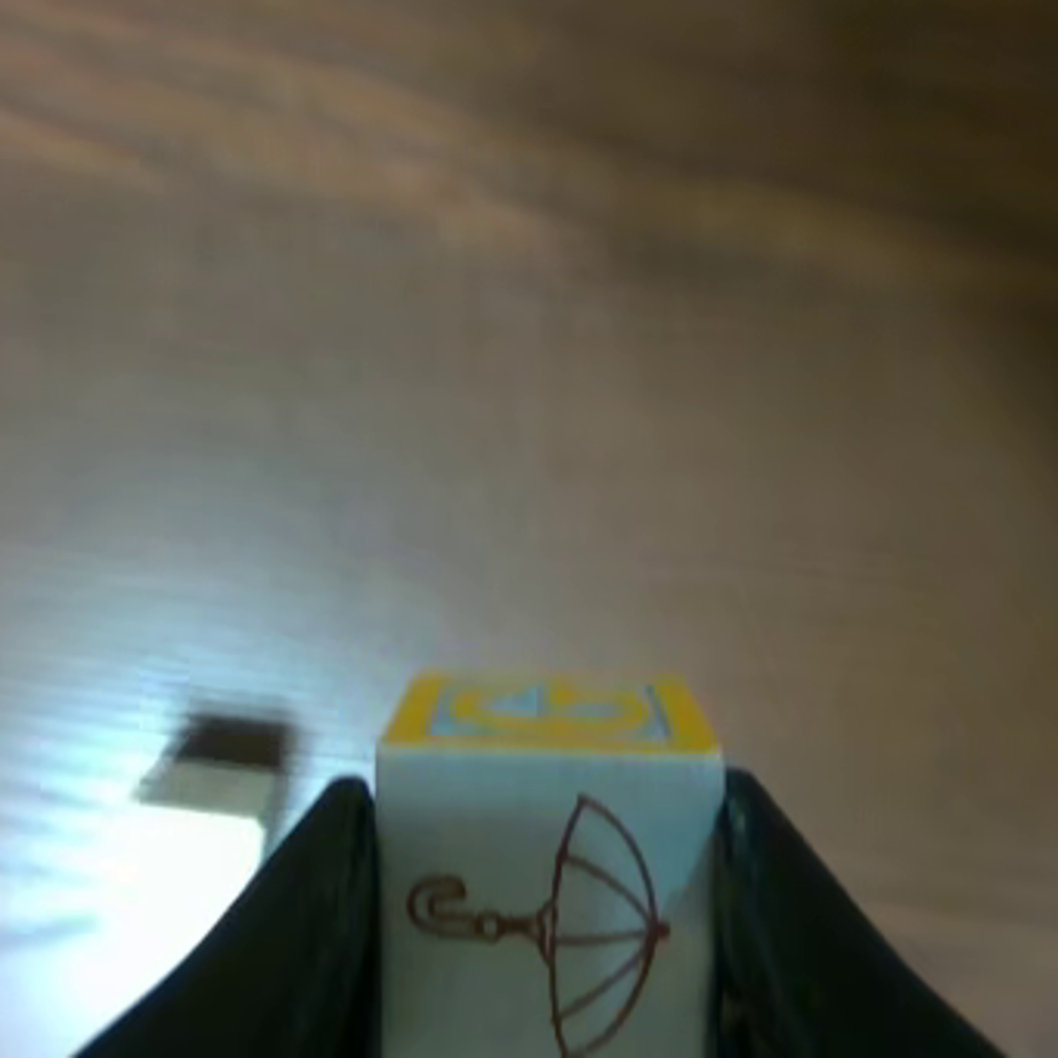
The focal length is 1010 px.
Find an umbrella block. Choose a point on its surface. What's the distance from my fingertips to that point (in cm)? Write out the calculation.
Where the fingertips would meet: at (525, 865), depth: about 9.5 cm
Umbrella block: at (547, 774), depth: about 8.3 cm
Ahead = object depth - fingertip depth = 8.3 - 9.5 = -1.2 cm
Right of the fingertips: about 0.2 cm
Down from the fingertips: about -1.2 cm
Straight-line distance = sqrt(ahead^2 + right^2 + down^2) = sqrt((-1.2)^2 + 0.2^2 + (-1.2)^2) = 1.7 cm
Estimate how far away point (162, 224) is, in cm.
23.9
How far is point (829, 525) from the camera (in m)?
0.259
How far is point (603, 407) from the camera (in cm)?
25.2
